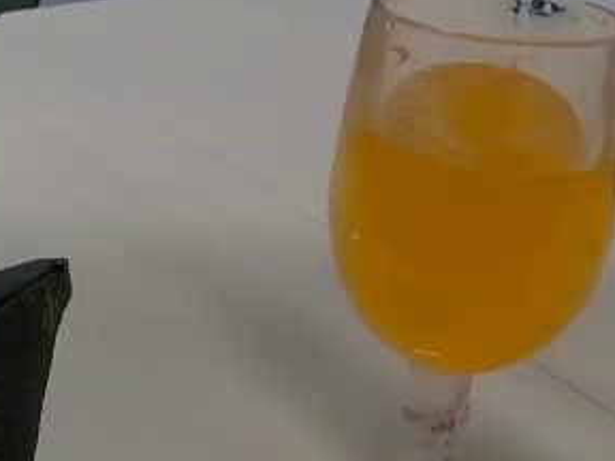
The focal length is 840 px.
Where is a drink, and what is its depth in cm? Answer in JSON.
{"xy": [470, 203], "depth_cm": 18.1}
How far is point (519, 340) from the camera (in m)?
0.198
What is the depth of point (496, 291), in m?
0.188
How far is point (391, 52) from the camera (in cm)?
18.6
